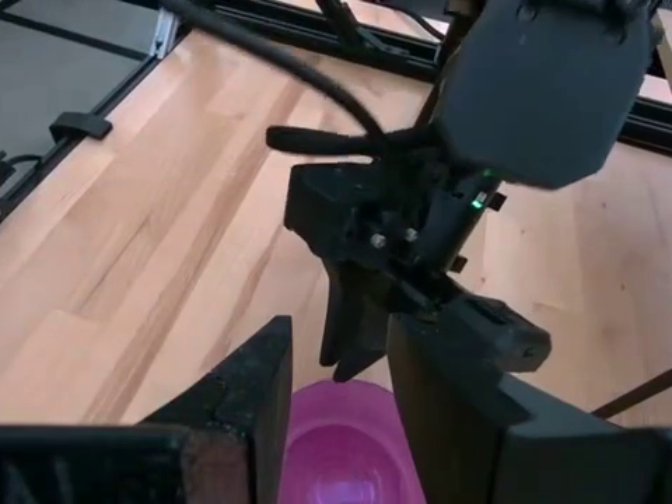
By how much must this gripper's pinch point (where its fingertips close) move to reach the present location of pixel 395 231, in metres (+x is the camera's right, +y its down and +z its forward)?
(0.027, -0.029, 0.109)

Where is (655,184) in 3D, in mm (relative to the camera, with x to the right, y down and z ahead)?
(369, -79, 562)

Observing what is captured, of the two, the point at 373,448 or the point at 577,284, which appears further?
the point at 577,284

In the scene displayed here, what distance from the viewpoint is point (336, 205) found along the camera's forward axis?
0.21 m

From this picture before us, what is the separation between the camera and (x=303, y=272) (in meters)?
0.40

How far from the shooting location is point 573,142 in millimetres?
166

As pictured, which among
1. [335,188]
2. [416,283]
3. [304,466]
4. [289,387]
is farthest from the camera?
[304,466]

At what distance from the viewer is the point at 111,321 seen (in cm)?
33.6

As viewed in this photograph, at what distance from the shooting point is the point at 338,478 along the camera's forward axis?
30.1 cm

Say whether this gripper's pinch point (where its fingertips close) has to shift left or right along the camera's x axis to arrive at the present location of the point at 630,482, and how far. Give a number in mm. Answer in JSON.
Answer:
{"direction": "right", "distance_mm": 25}

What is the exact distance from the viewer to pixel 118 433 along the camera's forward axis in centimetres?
3.4

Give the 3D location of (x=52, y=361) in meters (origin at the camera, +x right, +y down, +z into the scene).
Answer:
(-0.205, 0.080, 0.309)

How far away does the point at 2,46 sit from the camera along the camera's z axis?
1.88 metres

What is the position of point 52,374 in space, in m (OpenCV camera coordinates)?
(-0.202, 0.087, 0.304)

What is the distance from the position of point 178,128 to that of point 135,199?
11.2 cm

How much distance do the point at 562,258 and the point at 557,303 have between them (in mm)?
57

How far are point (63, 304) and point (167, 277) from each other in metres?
0.08

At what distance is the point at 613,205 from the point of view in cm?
52.6

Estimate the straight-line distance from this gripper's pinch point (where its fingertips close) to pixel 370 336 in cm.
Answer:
16.2

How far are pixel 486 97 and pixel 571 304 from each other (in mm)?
323

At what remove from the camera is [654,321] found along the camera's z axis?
434 millimetres

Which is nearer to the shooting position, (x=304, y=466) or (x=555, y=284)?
(x=304, y=466)

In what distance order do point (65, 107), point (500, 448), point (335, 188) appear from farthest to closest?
point (65, 107) → point (335, 188) → point (500, 448)

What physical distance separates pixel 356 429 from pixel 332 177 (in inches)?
7.11

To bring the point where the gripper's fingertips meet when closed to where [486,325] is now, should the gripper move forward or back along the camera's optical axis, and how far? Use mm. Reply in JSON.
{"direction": "forward", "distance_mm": 96}

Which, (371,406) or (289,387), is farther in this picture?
(371,406)

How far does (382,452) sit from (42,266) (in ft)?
0.99
